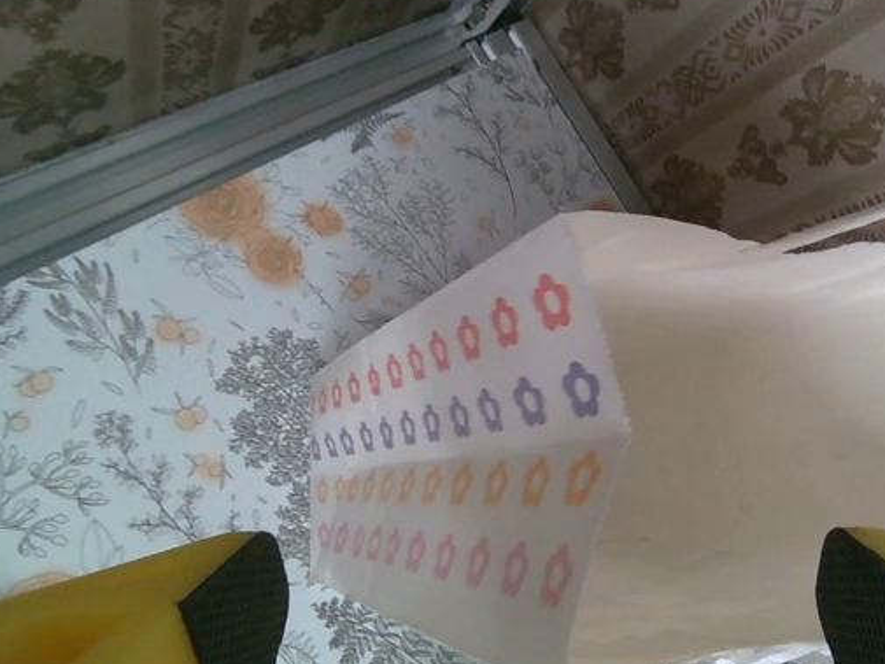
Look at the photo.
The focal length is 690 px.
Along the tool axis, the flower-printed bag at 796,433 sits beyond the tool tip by 113 millimetres.
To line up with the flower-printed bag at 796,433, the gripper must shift right.
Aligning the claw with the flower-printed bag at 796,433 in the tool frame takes 81 millimetres right and 60 millimetres down.
